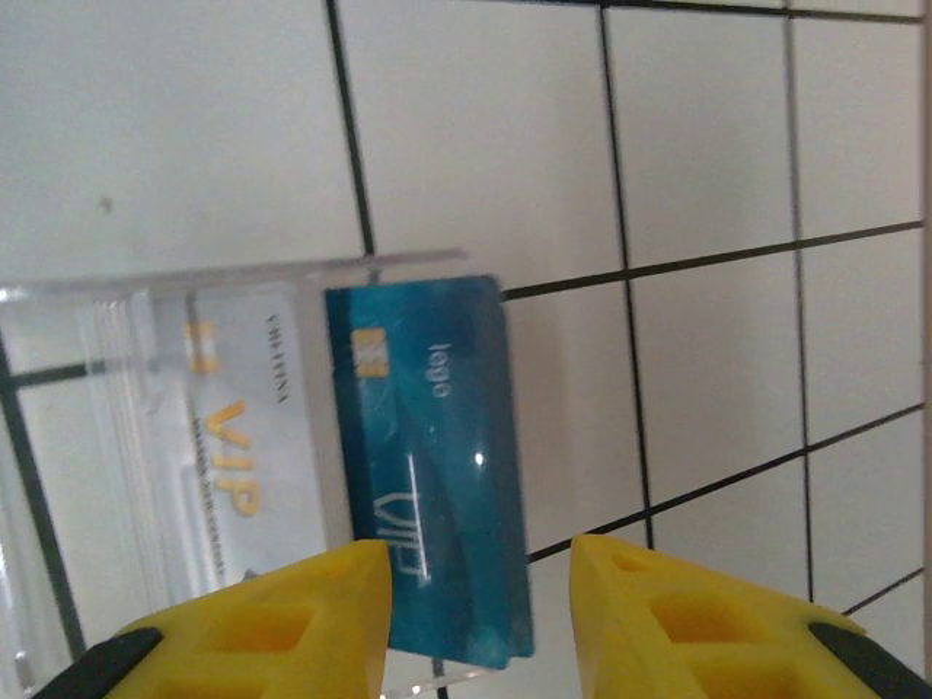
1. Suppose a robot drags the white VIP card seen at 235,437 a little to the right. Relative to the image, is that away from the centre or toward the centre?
toward the centre
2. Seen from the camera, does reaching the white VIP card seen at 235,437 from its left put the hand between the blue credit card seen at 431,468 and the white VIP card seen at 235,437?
no
